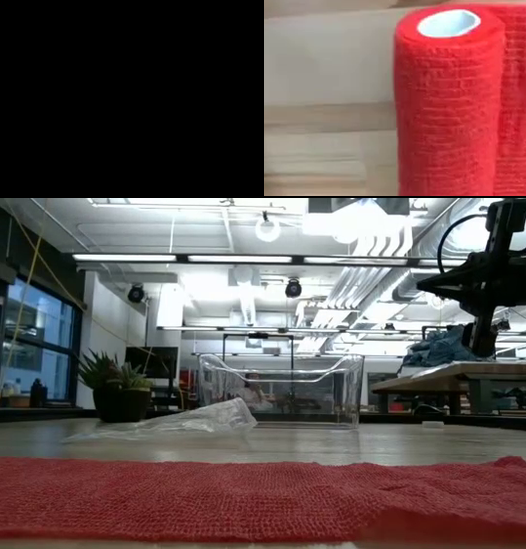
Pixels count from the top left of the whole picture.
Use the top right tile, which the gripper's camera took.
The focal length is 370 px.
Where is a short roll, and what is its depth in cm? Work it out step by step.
Position in the image: (443, 139)
Edge pixels: (397, 146), (498, 146)
Size in pixels = 498 - 397 = 101 px
Physical size ≈ 3.2 cm
Depth = focal length * physical size / size in pixels = 370 * 3.2 / 101 = 11.7 cm
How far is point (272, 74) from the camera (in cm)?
14.5
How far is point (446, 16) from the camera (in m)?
0.105
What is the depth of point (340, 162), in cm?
16.7
